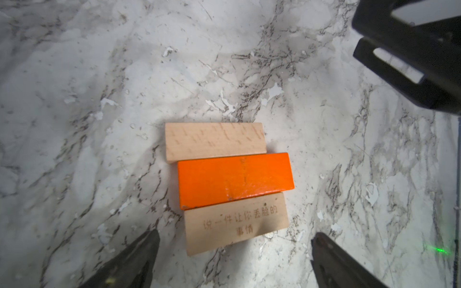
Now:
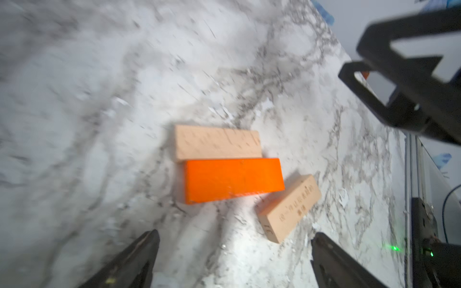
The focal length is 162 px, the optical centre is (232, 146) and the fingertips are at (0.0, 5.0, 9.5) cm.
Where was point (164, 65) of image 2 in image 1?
[155, 58]
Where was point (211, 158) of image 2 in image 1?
[205, 158]
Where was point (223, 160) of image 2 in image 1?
[220, 159]
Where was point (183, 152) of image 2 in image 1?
[172, 153]
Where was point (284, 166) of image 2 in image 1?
[296, 161]
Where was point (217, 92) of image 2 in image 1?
[215, 81]
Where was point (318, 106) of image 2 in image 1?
[340, 87]
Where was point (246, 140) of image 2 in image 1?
[247, 134]
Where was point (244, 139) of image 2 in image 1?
[244, 133]
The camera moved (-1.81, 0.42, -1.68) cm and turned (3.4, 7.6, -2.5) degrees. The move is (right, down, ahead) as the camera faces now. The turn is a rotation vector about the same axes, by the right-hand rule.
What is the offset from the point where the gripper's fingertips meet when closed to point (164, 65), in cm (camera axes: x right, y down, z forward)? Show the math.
In image 1: (155, 58)
Lens distortion: small
Without the rotation = (155, 58) rotated by (-3.4, -7.6, 2.5) degrees = (134, 60)
Shift in x = 134 - 164 = -30 px
Pixels from centre = 134 - 232 = -98 px
Depth = (focal length * move right - pixels from centre * move ahead) / shift = (162 * (-1.81) - (-98) * (-1.68)) / (-30) = (-293.22 - 164.64) / (-30) = -457.86 / (-30) = 15.3 cm
Right of the camera ~ -6.4 cm
Down from the camera ~ -7.1 cm
Offset = (right, down, depth) - fingertips = (-6.4, -7.1, 15.3) - (0.0, 5.0, 9.5) = (-6.4, -12.1, 5.8) cm
If I closed now, would that point be between the fingertips? no
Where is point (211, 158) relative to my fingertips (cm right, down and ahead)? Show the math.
In image 1: (205, 158)
Lens distortion: small
Without the rotation = (205, 158) rotated by (-3.4, -7.6, 2.5) degrees = (181, 167)
Shift in x = 181 - 211 = -30 px
Pixels from centre = 181 - 232 = -51 px
Depth = (focal length * move right - pixels from centre * move ahead) / shift = (162 * (-1.81) - (-51) * (-1.68)) / (-30) = (-293.22 - 85.68) / (-30) = -378.9 / (-30) = 12.6 cm
Right of the camera = (x - centre x) * depth / focal length = (211 - 232) * 12.6 / 162 = -1.6 cm
Down from the camera = (y - centre y) * depth / focal length = (158 - 146) * 12.6 / 162 = 0.9 cm
Offset = (right, down, depth) - fingertips = (-1.6, 0.9, 12.6) - (0.0, 5.0, 9.5) = (-1.6, -4.1, 3.1) cm
If I closed now, would that point be between the fingertips? no
